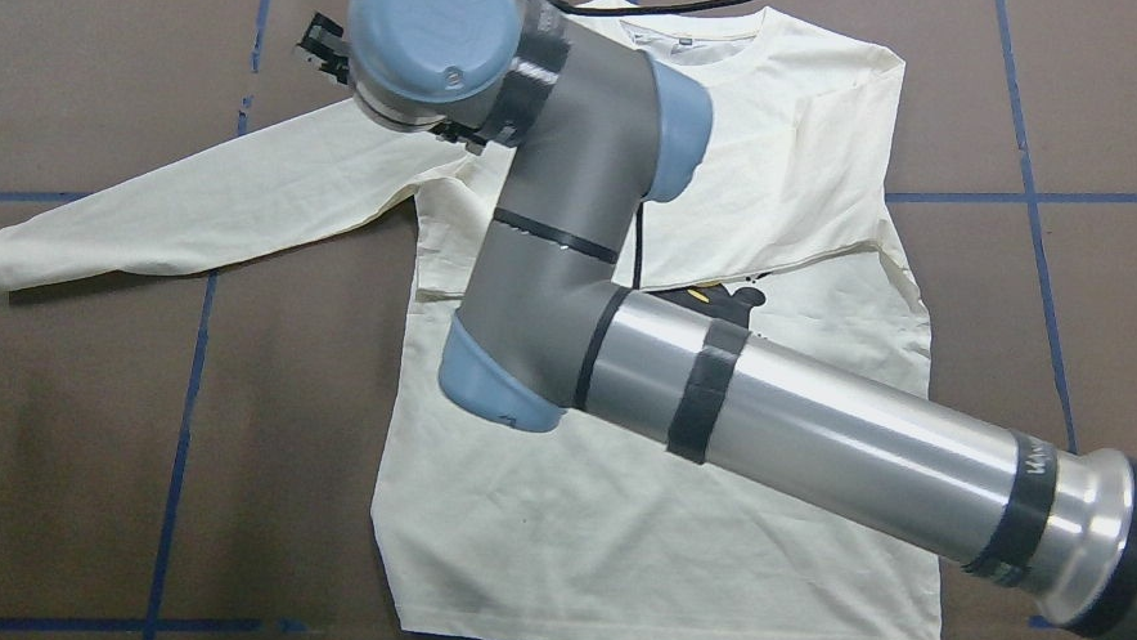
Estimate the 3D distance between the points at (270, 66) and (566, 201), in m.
0.623
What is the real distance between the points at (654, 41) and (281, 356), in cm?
49.3
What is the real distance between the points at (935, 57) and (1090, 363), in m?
0.360
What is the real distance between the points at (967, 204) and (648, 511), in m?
0.439
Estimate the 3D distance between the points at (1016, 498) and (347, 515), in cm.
57.2
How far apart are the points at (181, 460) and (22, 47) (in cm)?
50.3
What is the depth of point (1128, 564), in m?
0.418
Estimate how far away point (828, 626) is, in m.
0.757
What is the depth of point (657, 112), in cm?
47.9
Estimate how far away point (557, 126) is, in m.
0.471
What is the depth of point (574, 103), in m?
0.466
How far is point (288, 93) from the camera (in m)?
0.937
